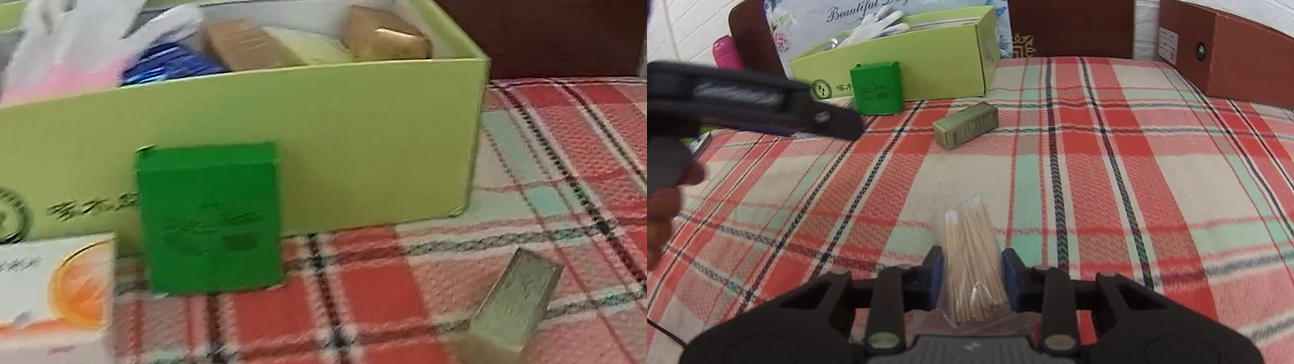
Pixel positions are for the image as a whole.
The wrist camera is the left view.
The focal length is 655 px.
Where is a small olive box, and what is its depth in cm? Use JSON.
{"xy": [509, 319], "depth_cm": 25.4}
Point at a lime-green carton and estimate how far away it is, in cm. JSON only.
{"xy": [367, 139], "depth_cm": 28.5}
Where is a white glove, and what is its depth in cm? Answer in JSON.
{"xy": [95, 24], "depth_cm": 29.4}
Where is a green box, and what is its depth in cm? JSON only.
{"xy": [209, 219], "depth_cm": 25.9}
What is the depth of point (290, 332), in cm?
26.5
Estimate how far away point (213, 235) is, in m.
0.263
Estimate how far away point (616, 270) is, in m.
0.316
